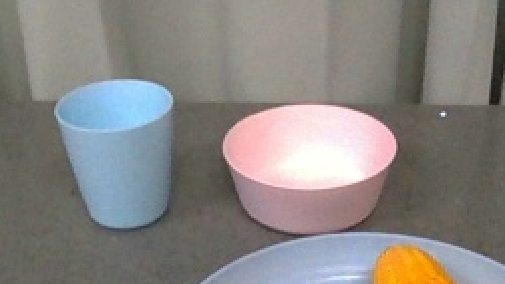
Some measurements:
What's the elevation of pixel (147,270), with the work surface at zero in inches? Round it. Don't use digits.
zero inches
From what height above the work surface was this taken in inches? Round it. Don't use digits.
twelve inches
